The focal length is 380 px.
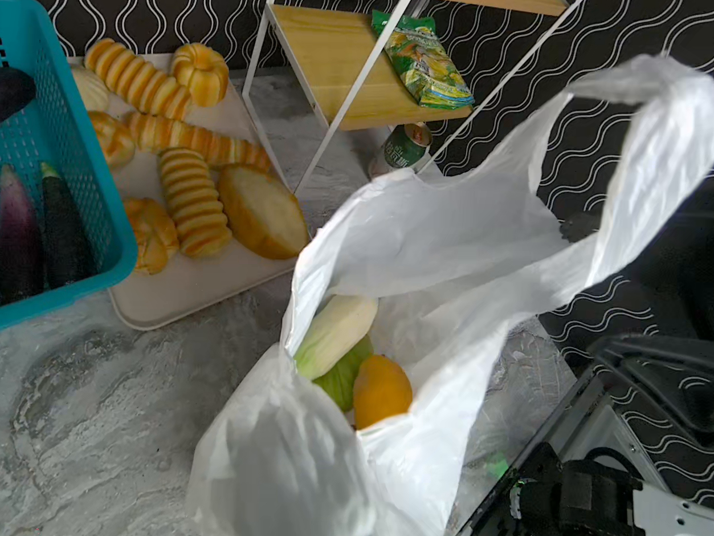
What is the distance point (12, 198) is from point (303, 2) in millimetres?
522

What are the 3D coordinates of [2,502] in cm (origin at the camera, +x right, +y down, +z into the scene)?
(-30.5, 18.8, 31.5)

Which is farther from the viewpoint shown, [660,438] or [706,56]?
[660,438]

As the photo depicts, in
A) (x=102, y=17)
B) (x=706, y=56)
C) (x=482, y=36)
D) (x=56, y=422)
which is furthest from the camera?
(x=482, y=36)

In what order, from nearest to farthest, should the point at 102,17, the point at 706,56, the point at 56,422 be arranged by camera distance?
the point at 56,422 → the point at 102,17 → the point at 706,56

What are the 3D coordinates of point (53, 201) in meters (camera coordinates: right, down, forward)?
(-0.332, -0.068, 0.383)

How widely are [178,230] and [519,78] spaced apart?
614 mm

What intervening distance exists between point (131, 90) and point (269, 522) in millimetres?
565

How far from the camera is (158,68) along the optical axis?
53.4 centimetres

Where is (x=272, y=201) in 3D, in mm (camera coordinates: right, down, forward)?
(-113, -84, 489)

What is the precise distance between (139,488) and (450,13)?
84.8 centimetres

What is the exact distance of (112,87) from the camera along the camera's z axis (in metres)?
0.48

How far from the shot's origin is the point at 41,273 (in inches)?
14.04

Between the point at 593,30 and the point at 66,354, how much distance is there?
799 millimetres

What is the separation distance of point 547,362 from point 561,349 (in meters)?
0.11

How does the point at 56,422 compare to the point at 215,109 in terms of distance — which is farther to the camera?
the point at 215,109

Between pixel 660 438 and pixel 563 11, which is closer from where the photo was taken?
pixel 563 11

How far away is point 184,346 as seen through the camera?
432 mm

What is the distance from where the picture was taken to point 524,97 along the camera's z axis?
2.243 feet

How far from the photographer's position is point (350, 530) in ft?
0.22

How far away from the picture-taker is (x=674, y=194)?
0.16 meters

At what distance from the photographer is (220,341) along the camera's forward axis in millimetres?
454

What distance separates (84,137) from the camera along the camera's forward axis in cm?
35.5
